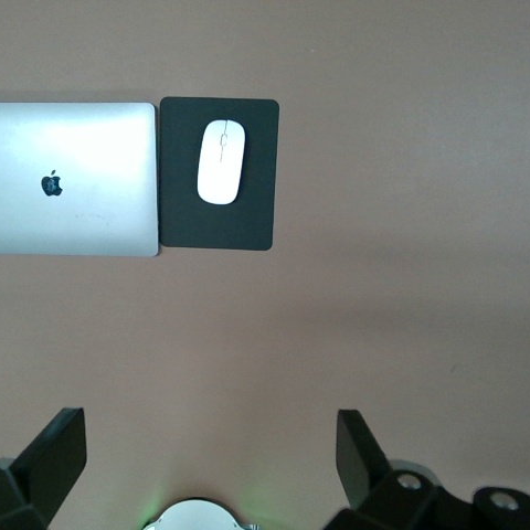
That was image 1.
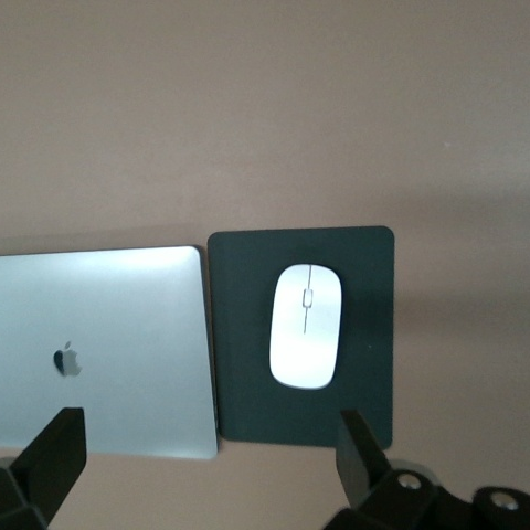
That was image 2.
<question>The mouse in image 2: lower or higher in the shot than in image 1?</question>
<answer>lower</answer>
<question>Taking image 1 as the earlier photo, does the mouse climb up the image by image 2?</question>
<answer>no</answer>
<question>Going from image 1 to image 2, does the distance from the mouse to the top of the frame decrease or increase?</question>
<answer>increase</answer>
